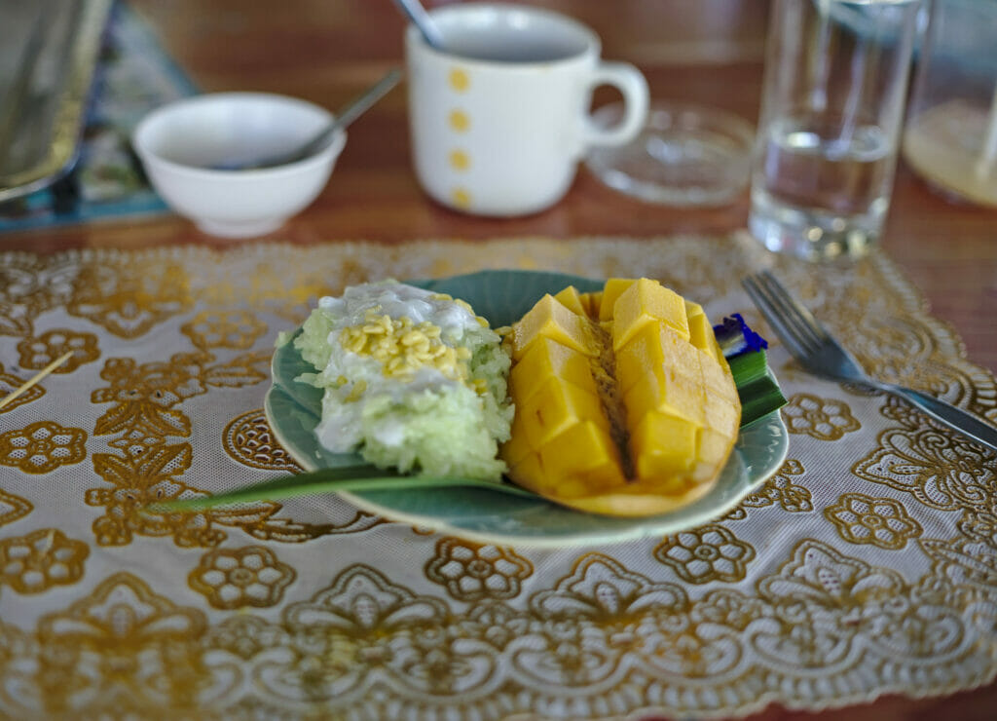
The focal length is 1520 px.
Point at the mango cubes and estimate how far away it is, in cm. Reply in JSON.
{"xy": [618, 399], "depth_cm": 60.8}
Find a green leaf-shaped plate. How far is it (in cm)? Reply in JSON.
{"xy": [498, 506], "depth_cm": 56.7}
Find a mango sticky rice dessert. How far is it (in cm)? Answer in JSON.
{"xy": [408, 380], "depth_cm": 58.0}
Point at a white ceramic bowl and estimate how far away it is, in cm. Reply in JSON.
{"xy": [230, 140], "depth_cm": 85.0}
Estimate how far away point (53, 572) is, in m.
0.566
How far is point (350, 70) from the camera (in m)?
1.058
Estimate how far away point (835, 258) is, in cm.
82.6
